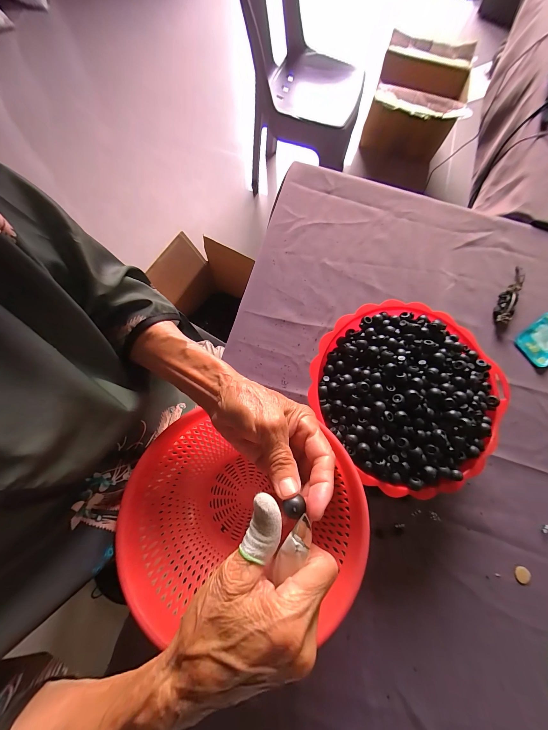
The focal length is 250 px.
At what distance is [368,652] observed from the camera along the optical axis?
1.048 ft

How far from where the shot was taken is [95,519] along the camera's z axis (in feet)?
0.861

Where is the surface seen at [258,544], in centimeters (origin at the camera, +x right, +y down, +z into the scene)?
(-0.9, 11.1, 15.6)

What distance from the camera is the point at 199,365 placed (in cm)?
24.2

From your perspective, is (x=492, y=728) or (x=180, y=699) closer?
(x=180, y=699)

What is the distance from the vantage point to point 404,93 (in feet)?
3.226

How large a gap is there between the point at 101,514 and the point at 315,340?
0.349 m

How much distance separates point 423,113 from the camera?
3.064ft

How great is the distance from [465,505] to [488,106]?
1.044 metres

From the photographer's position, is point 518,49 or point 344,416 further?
point 518,49

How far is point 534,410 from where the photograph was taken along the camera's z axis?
0.396 m

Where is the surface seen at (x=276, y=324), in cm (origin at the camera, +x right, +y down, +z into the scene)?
(0.4, -6.7, 42.1)

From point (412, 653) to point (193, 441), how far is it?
0.382 meters

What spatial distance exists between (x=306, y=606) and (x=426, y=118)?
141.5 cm

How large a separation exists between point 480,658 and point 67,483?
20.40 inches

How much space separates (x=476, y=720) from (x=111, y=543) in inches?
19.20

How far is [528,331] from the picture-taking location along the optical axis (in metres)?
0.424

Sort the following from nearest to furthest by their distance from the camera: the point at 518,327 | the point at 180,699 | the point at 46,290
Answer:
the point at 180,699, the point at 46,290, the point at 518,327

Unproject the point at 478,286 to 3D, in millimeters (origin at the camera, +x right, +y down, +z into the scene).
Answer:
(359, -137, 445)

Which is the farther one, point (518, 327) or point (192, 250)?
point (192, 250)

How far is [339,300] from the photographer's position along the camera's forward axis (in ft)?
1.417

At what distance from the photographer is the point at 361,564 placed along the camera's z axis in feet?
0.879

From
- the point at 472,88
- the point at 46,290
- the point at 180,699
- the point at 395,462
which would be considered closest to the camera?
the point at 180,699
